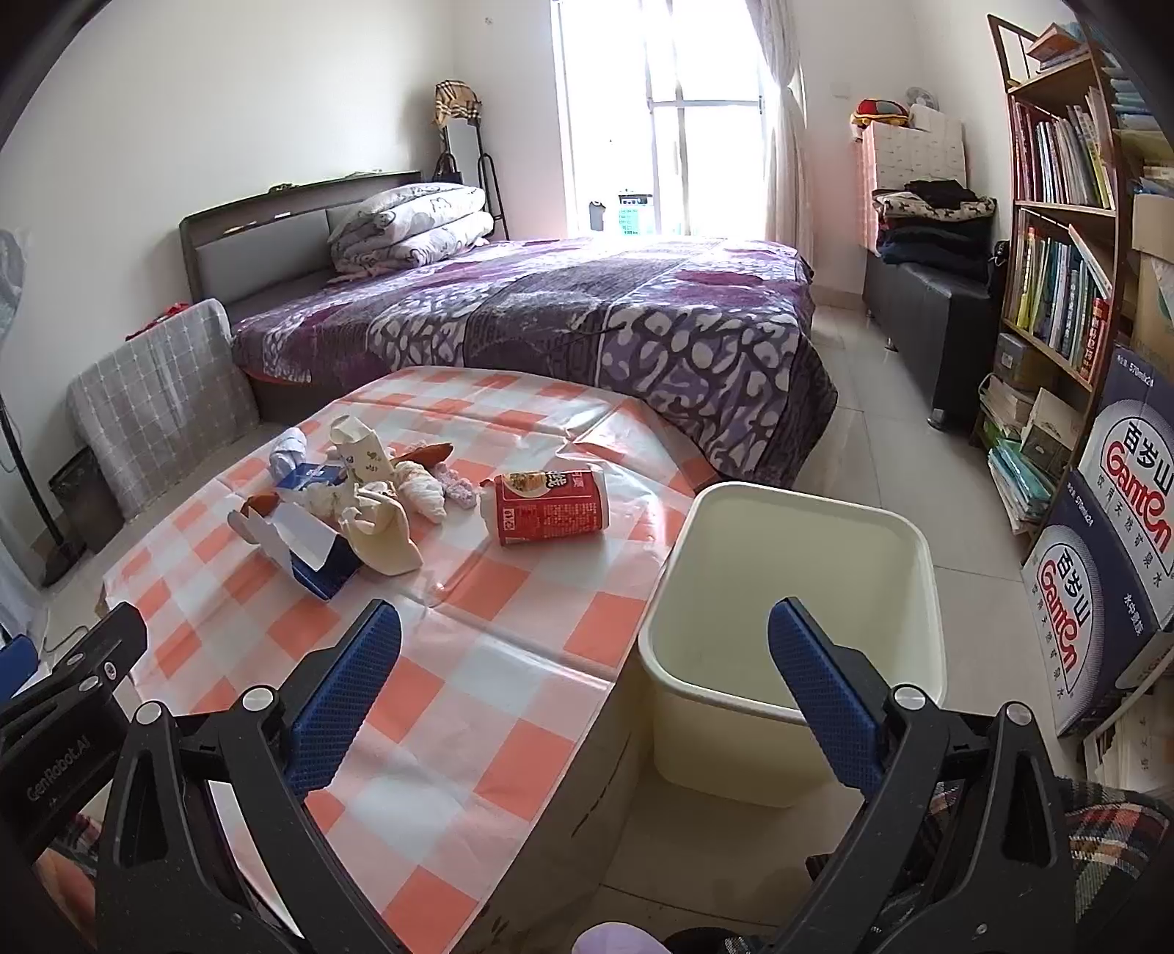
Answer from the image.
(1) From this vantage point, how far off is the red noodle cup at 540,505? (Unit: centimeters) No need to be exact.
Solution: Maybe 35 cm.
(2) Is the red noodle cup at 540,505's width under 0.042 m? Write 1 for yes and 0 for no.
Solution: 0
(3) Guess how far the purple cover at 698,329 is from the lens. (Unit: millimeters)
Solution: Approximately 591 mm.
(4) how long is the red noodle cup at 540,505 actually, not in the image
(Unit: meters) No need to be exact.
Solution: Around 0.10 m, longest side.
